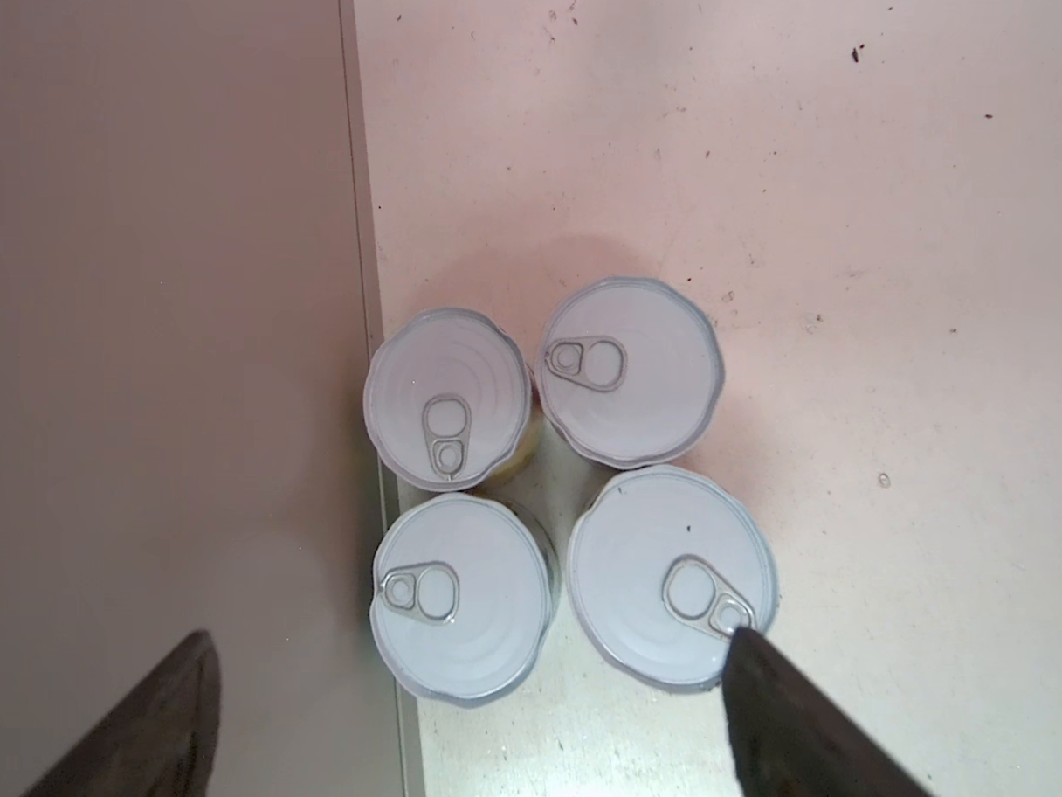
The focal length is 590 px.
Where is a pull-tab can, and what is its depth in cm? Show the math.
Position in the image: (631, 356)
Edge pixels: (595, 459), (662, 283)
Span in pixels = √((662 - 595)² + (459 - 283)²) = 188 px
True span ≈ 7.4 cm
Distance from the camera = focal length · true span / span in pixels = 590 · 7.4 / 188 = 23.2 cm
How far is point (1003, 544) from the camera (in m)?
0.247
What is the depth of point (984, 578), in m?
0.246
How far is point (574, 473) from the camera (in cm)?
29.3
